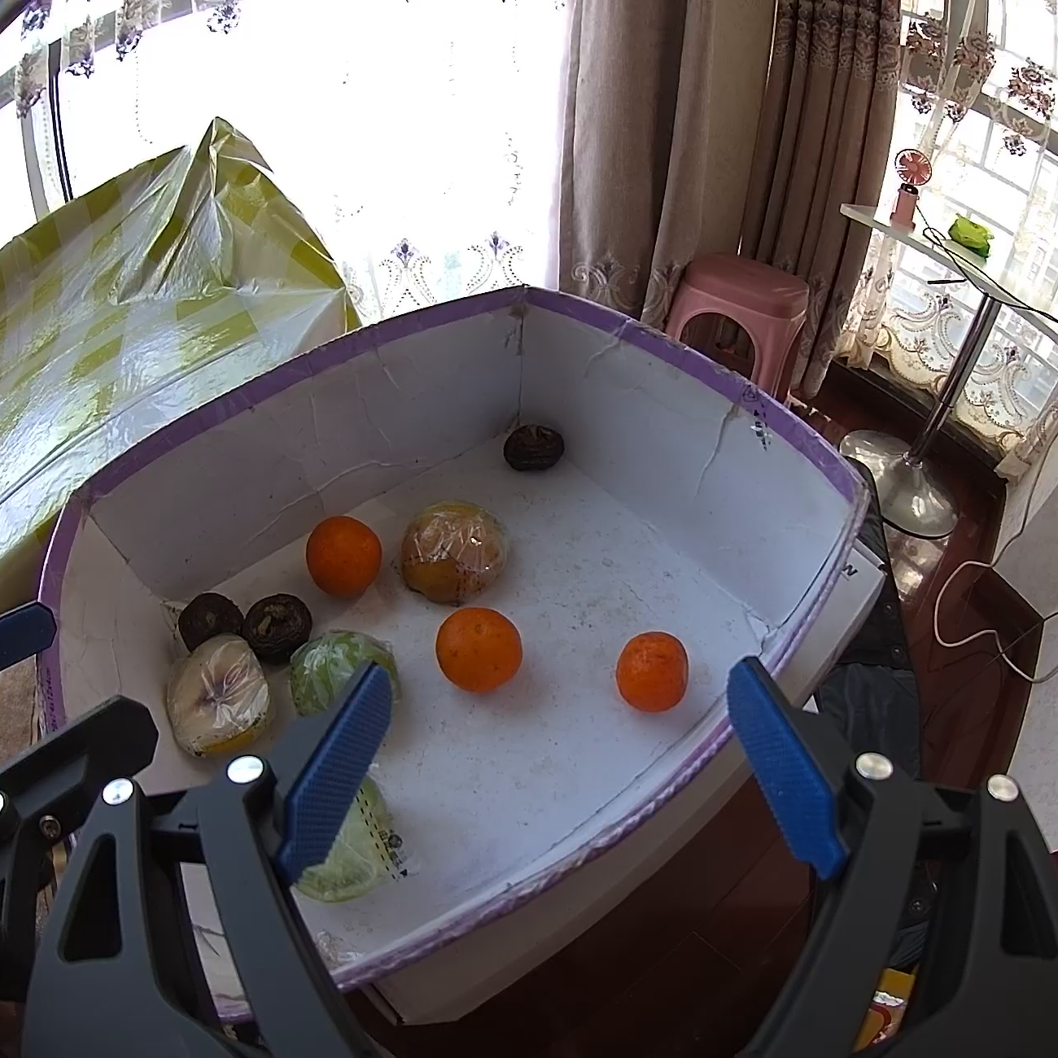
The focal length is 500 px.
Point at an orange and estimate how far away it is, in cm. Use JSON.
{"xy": [479, 644], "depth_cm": 21.9}
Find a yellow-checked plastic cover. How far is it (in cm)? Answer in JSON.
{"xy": [172, 284], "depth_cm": 31.9}
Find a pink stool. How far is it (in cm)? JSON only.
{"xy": [764, 299], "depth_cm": 91.0}
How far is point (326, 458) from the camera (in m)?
0.28
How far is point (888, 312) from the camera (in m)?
1.24
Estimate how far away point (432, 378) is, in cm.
29.1
